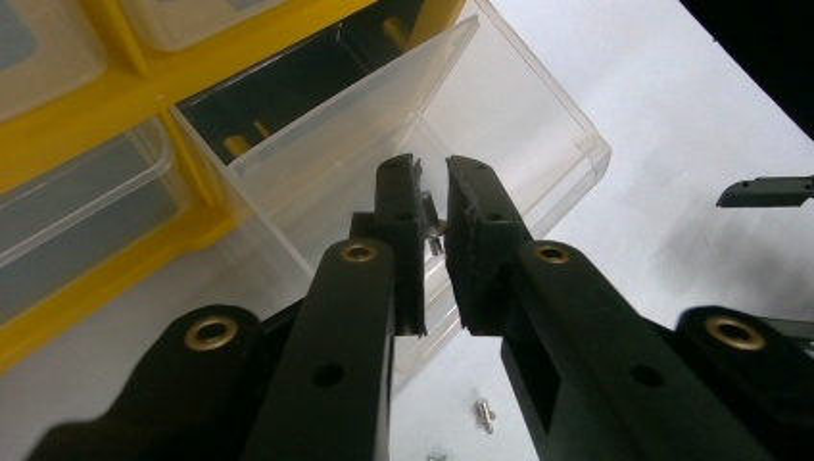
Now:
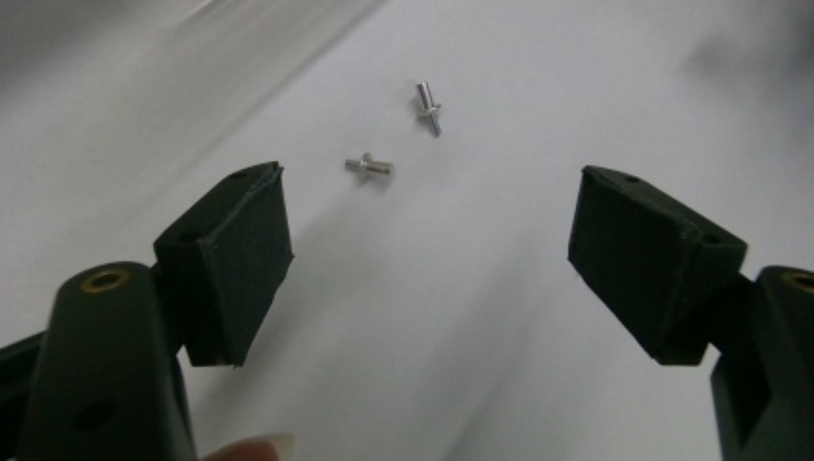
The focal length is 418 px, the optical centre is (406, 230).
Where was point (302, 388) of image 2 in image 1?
out of view
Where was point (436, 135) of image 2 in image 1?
[492, 429]
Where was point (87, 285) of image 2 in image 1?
on the gripper
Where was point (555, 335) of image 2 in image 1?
out of view
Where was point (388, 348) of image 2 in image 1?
out of view
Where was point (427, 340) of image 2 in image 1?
out of view
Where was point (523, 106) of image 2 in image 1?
hidden
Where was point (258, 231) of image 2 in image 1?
on the gripper
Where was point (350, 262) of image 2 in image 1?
out of view
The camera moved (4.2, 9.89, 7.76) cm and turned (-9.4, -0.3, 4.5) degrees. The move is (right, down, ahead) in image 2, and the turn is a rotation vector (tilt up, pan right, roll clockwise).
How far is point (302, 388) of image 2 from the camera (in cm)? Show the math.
Match in image 1: out of view, so can't triangulate
Depth by eye ≈ 13.1 cm
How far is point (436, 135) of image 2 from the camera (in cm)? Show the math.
Match in image 1: (492, 429)
Lens distortion: small
Corrected for the turn = (492, 429) rotated by (9.4, 0.3, -4.5) degrees = (501, 344)
Parallax in y = 344 - 135 = 209 px
Pixels from centre = 344 - 230 = 114 px
Depth = (focal length * move down - pixels from centre * move ahead) / parallax = (418 * 9.89 - 114 * 7.76) / 209 = (4134.02 - 884.64) / 209 = 3249.38 / 209 = 15.5 cm
